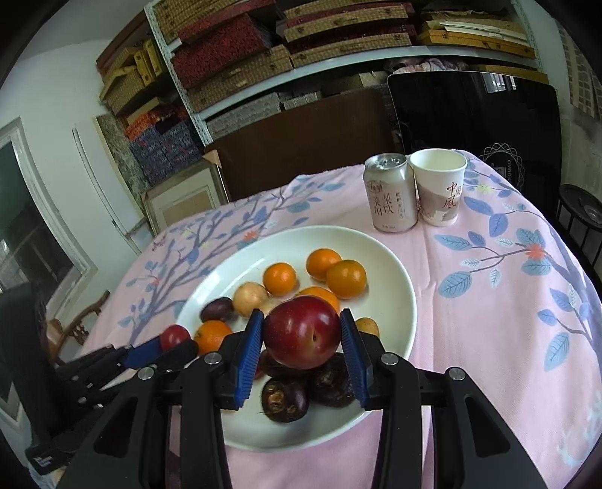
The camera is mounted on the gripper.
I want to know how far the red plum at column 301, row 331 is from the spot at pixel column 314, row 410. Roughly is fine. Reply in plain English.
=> I'd say 10 cm.
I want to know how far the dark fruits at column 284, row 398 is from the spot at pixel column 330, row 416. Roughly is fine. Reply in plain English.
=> I'd say 4 cm.
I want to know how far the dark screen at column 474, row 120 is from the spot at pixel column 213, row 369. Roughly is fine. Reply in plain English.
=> I'd say 111 cm.
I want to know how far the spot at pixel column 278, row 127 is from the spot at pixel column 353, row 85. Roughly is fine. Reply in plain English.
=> I'd say 40 cm.
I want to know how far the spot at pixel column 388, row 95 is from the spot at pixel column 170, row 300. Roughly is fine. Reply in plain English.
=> I'd say 103 cm.
